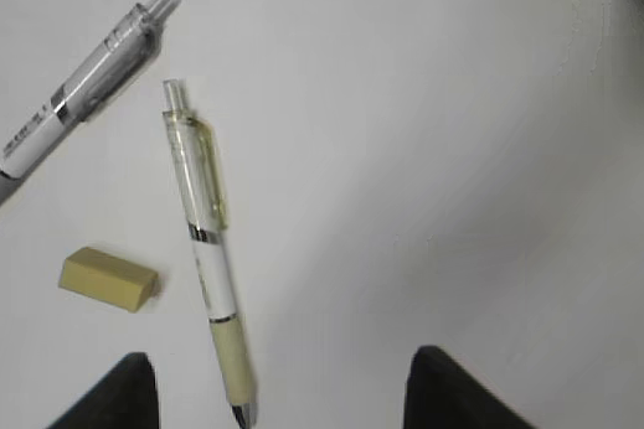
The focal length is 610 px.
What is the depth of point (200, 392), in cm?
26.6
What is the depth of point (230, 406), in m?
0.259
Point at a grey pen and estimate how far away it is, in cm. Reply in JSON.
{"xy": [45, 127], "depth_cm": 22.9}
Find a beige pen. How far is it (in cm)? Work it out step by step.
Pixel: (209, 251)
Opposite edges: (178, 80), (252, 427)
Apparent span = sqrt((252 - 178)^2 + (427 - 80)^2) = 355 px
Real span: about 14.8 cm
Depth = focal length * real span / apparent span = 610 * 14.8 / 355 = 25.4 cm
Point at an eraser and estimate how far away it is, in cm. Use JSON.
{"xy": [109, 277], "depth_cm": 23.3}
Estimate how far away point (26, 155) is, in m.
0.234
